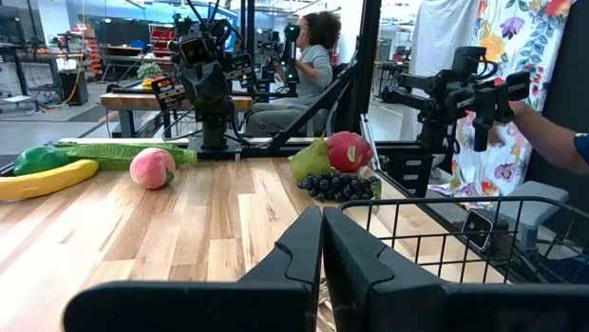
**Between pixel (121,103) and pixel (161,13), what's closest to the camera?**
pixel (121,103)

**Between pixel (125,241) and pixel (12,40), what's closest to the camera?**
pixel (125,241)

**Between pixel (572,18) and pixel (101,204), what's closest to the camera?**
pixel (101,204)

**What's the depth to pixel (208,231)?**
0.44 m

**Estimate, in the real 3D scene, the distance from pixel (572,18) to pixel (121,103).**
2.53 m

